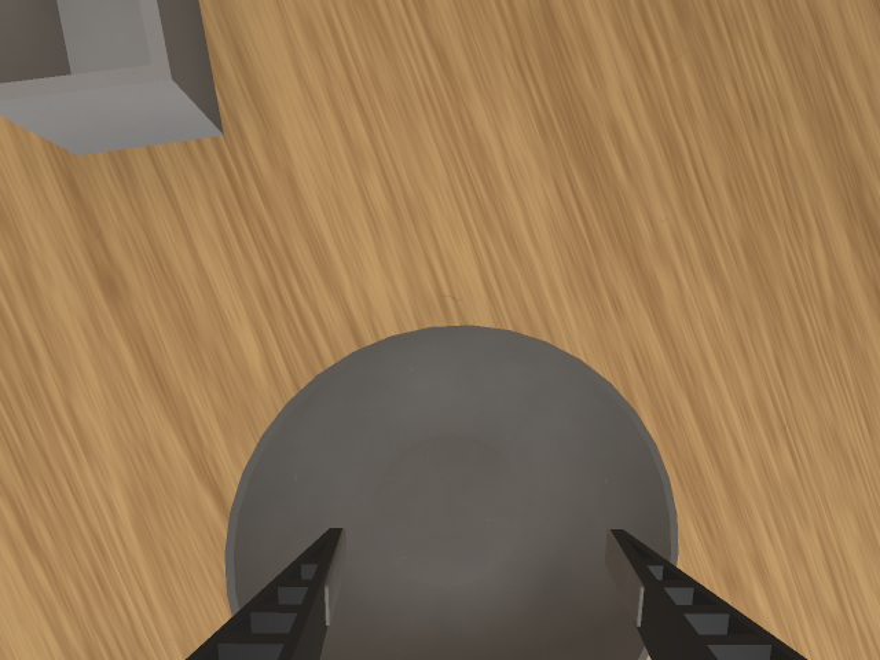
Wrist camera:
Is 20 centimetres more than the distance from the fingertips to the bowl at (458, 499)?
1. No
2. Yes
2.

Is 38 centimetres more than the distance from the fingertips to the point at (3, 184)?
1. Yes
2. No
1.

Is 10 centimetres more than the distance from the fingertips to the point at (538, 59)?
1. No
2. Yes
1.

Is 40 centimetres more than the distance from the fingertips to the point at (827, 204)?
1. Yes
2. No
1.

